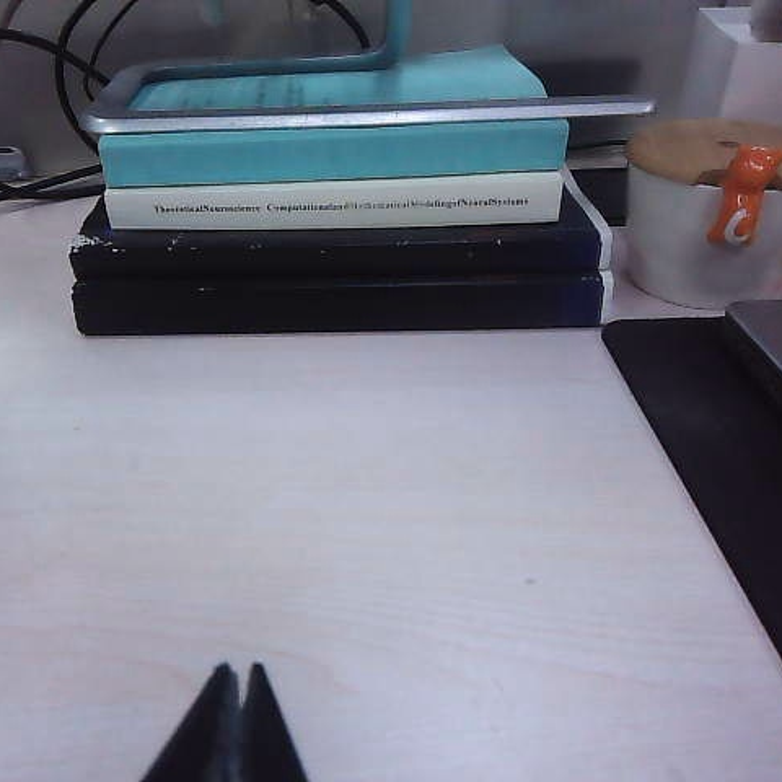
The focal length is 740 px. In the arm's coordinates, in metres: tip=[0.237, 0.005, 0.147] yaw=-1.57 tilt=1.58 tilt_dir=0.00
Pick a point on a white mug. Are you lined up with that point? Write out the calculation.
White mug: at (711, 212)
Where the gripper would land, going straight down: below the image
Gap right in the image: about 0.200 m
Gap up in the image: about 0.313 m
Image right, in the arm's axes = (cos(yaw), sin(yaw)) = (cos(-1.57), sin(-1.57)) = (0.001, -1.000)
Image up, in the arm's axes = (-sin(yaw), cos(yaw)) = (1.000, 0.001)
Move = gap right * image right + gap up * image up = 0.200 * (0.001, -1.000) + 0.313 * (1.000, 0.001) = (0.313, -0.200) m
Goal = tip + move = (0.237, 0.005) + (0.313, -0.200) = (0.550, -0.195) m
Length of the move = sqrt(0.313^2 + (-0.200)^2) = 0.371 m
Lined up (within 0.02 m)? 0.371 >= 0.02, so no
